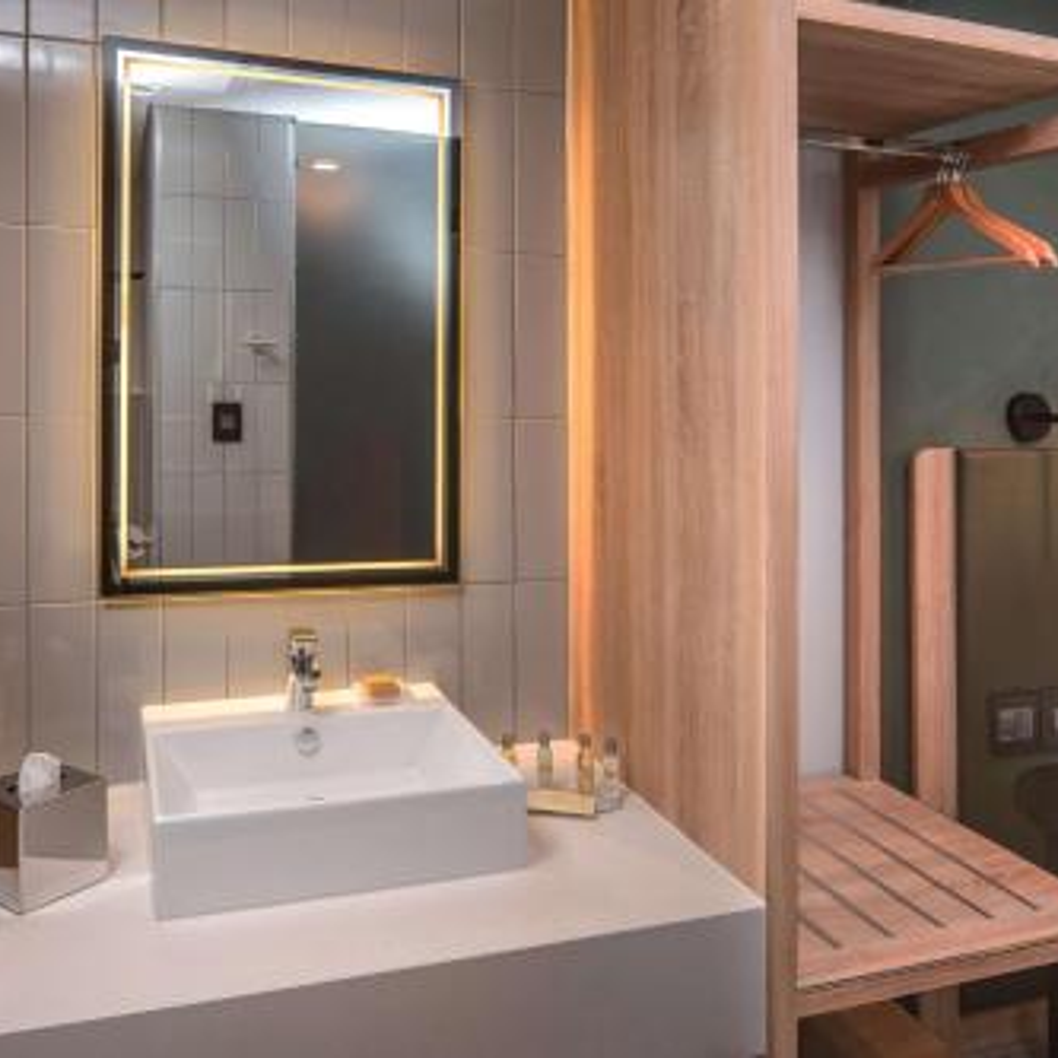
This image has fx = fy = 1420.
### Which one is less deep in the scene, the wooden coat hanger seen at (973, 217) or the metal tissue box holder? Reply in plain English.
Going with the metal tissue box holder.

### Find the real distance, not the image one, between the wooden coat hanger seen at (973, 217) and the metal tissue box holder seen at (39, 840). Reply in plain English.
Roughly 151 cm.

